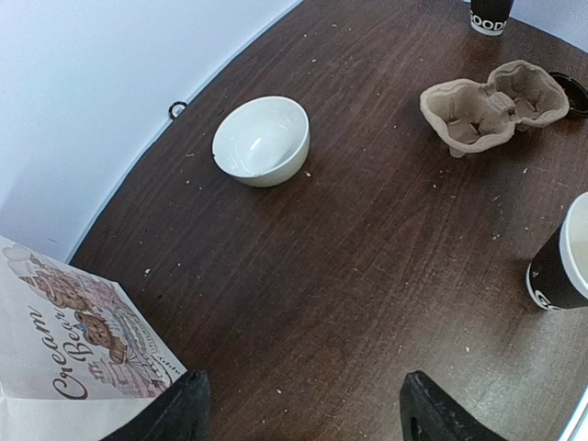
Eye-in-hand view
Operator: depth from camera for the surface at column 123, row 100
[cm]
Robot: 42.6
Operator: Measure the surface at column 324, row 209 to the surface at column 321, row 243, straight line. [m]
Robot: 0.041
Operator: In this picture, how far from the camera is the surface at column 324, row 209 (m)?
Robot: 0.353
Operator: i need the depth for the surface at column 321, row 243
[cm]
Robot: 33.9
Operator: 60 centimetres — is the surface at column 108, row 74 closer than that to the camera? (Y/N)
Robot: Y
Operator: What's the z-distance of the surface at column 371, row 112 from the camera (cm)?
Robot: 38.9
